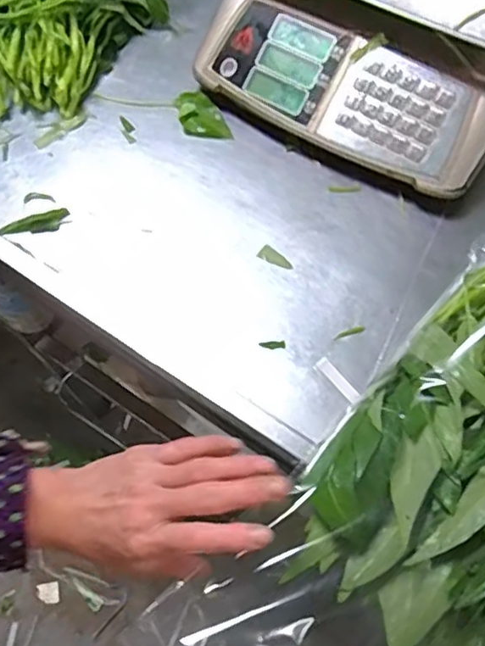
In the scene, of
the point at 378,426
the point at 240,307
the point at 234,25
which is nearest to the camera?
the point at 378,426

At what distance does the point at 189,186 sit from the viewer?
67.2cm

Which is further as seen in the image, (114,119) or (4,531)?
(114,119)

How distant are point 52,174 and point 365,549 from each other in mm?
509

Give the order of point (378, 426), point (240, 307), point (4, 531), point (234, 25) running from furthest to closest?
point (234, 25) → point (240, 307) → point (378, 426) → point (4, 531)

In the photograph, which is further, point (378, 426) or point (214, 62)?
point (214, 62)

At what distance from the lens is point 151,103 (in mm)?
714

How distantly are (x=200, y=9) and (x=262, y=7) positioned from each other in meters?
0.14

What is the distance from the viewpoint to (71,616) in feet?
3.75

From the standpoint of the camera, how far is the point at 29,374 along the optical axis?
1492 millimetres

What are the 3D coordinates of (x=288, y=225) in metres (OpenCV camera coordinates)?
(0.049, -0.101, 0.635)

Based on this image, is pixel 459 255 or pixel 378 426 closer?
pixel 378 426

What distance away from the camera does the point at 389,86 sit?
62.5cm

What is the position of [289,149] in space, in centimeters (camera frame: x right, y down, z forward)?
(5.3, -19.1, 68.0)

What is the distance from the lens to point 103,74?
73.4cm

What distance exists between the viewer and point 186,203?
66.1cm

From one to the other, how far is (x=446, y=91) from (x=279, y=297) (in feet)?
0.87

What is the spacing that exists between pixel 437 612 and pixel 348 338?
25.8 centimetres

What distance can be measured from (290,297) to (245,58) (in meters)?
0.28

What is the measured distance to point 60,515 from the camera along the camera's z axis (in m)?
0.39

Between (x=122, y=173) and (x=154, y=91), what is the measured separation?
11.8 centimetres

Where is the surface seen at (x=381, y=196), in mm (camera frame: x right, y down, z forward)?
(149, -134, 645)

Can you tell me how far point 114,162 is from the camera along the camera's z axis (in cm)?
67.8
